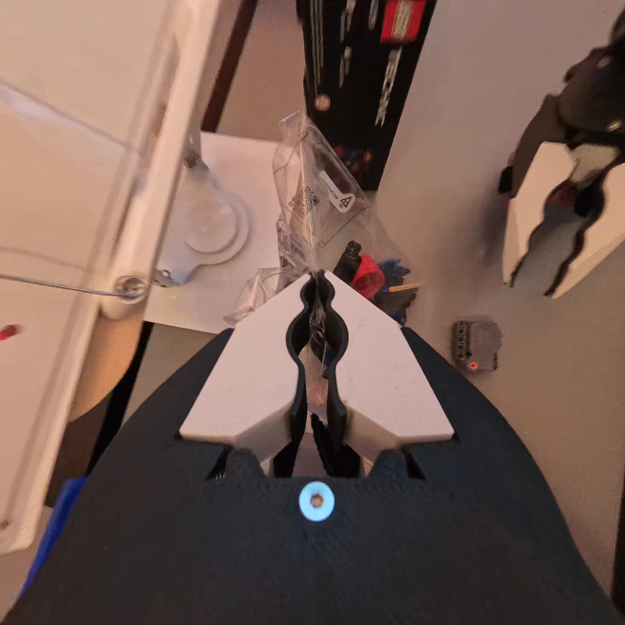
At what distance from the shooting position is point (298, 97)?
1.091 feet

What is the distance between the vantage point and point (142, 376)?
30.9 centimetres

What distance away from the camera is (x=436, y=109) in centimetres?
32.1

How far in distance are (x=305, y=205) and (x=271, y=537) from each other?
0.415 feet

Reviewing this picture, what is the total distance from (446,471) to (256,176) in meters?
0.337

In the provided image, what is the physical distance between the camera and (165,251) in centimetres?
31.5

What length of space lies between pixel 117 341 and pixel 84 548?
0.391 ft

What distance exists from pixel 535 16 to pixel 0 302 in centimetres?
56.9

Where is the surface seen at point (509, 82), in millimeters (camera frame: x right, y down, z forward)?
(231, -270, 319)

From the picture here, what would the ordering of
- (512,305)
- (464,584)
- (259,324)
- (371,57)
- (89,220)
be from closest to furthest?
(464,584)
(259,324)
(89,220)
(371,57)
(512,305)

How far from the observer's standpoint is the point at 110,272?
132 mm

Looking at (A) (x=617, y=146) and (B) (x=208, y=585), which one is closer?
(B) (x=208, y=585)

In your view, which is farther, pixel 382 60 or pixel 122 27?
pixel 382 60

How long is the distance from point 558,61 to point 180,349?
1.790ft

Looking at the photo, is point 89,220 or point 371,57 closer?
point 89,220

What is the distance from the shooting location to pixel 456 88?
1.058 feet

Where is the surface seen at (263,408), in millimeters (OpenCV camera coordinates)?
(-12, 23, 70)

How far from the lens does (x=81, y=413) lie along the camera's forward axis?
0.462ft

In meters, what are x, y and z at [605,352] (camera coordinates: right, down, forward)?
(0.298, 0.040, 0.285)

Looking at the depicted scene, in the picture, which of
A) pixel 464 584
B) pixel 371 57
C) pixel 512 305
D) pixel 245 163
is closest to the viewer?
pixel 464 584

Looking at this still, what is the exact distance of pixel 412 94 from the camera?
32.5 centimetres

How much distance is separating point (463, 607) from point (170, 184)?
6.72 inches

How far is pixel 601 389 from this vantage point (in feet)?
0.925
